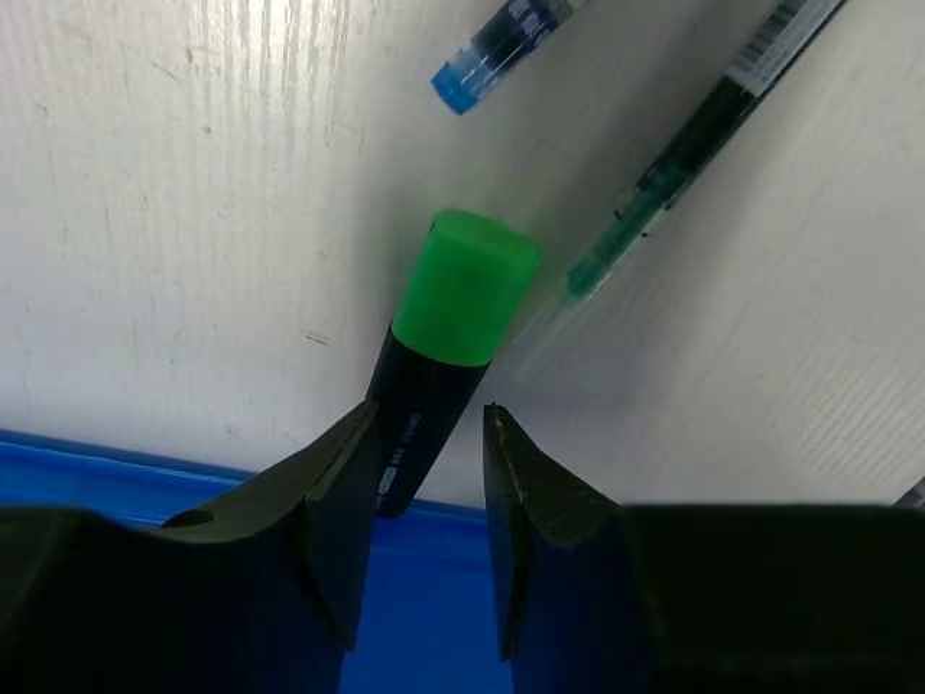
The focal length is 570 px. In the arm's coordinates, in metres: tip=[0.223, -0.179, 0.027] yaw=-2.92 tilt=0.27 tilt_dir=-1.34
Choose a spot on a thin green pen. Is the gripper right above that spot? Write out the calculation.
Thin green pen: at (680, 161)
Where the gripper would land: (431, 412)
Offset right in the image ≈ 0.054 m
Offset up in the image ≈ 0.065 m
Image right, in the arm's axes = (cos(yaw), sin(yaw)) = (cos(-2.92), sin(-2.92)) = (-0.976, -0.220)
Image up, in the arm's axes = (-sin(yaw), cos(yaw)) = (0.220, -0.976)
Move = offset right × image right + offset up × image up = 0.054 × (-0.976, -0.220) + 0.065 × (0.220, -0.976) = (-0.038, -0.075) m
New position = tip + move = (0.223, -0.179) + (-0.038, -0.075) = (0.185, -0.254) m
Distance to move = √((-0.038)² + (-0.075)²) = 0.084 m
Lined up (within 0.02 m)? 0.084 ≥ 0.02, so no
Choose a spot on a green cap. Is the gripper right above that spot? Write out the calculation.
Green cap: at (441, 349)
Where the gripper would land: (431, 412)
Offset right in the image ≈ 0.003 m
Offset up in the image ≈ 0.022 m
Image right, in the arm's axes = (cos(yaw), sin(yaw)) = (cos(-2.92), sin(-2.92)) = (-0.976, -0.220)
Image up, in the arm's axes = (-sin(yaw), cos(yaw)) = (0.220, -0.976)
Move = offset right × image right + offset up × image up = 0.003 × (-0.976, -0.220) + 0.022 × (0.220, -0.976) = (0.002, -0.022) m
New position = tip + move = (0.223, -0.179) + (0.002, -0.022) = (0.225, -0.201) m
Distance to move = √(0.002² + (-0.022)²) = 0.022 m
Lined up (within 0.02 m)? 0.022 ≥ 0.02, so no
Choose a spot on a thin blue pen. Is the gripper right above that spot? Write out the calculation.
Thin blue pen: at (506, 44)
Where the gripper would land: (431, 412)
Offset right in the image ≈ 0.016 m
Offset up in the image ≈ 0.087 m
Image right, in the arm's axes = (cos(yaw), sin(yaw)) = (cos(-2.92), sin(-2.92)) = (-0.976, -0.220)
Image up, in the arm's axes = (-sin(yaw), cos(yaw)) = (0.220, -0.976)
Move = offset right × image right + offset up × image up = 0.016 × (-0.976, -0.220) + 0.087 × (0.220, -0.976) = (0.004, -0.088) m
New position = tip + move = (0.223, -0.179) + (0.004, -0.088) = (0.227, -0.267) m
Distance to move = √(0.004² + (-0.088)²) = 0.088 m
Lined up (within 0.02 m)? 0.088 ≥ 0.02, so no
